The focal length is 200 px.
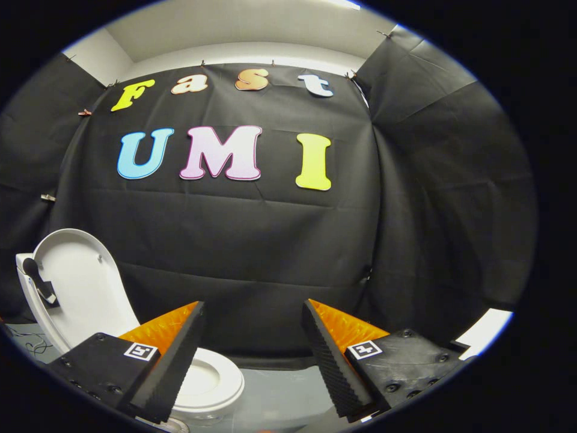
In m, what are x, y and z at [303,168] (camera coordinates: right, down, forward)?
(0.072, -0.244, 0.848)

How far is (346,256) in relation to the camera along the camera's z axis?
791mm

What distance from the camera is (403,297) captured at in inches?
24.69

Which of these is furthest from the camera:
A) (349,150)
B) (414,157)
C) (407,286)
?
(349,150)

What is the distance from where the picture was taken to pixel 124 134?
756mm

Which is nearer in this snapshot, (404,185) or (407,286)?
(407,286)

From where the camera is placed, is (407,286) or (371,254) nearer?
(407,286)

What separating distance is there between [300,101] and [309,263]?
963 millimetres

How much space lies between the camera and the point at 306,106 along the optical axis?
0.935 meters

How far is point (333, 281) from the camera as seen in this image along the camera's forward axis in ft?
2.503

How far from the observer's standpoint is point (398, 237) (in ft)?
2.407

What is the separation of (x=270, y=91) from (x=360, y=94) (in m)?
0.633

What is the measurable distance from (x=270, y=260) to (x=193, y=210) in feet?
1.283

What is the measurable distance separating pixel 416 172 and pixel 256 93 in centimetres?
94.9

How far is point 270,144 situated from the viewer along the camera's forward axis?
0.850 m

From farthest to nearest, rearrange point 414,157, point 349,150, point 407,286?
point 349,150 → point 414,157 → point 407,286

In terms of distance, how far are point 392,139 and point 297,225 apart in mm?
724

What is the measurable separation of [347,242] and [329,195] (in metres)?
0.236

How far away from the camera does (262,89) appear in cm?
92.5

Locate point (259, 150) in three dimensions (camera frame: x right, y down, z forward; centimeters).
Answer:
(-11.9, -34.4, 83.6)

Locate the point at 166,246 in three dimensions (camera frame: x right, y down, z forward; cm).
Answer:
(-49.7, 14.2, 69.2)

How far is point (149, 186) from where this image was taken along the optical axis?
28.72 inches

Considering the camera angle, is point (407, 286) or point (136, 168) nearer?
point (407, 286)
